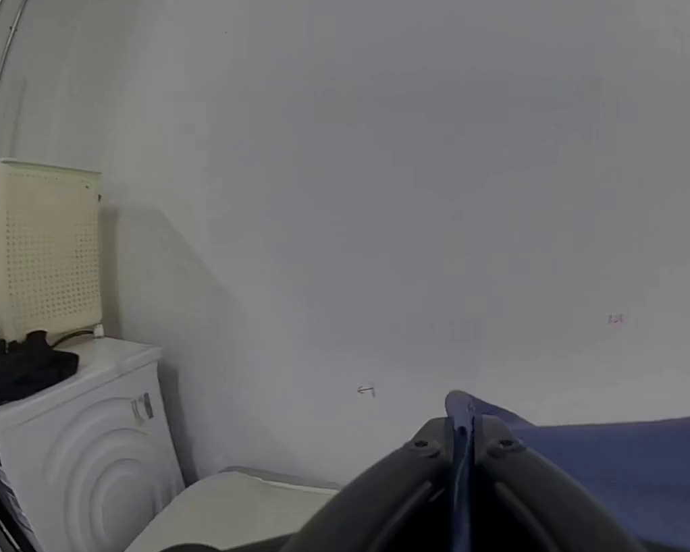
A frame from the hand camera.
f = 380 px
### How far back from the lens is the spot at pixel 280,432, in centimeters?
108.8cm

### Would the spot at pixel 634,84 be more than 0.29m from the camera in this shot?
yes

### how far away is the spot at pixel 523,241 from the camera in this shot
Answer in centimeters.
83.6cm

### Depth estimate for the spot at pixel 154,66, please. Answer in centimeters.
113.7cm

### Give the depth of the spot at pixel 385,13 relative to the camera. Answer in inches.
34.9in

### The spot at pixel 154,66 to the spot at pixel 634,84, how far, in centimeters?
150.3cm

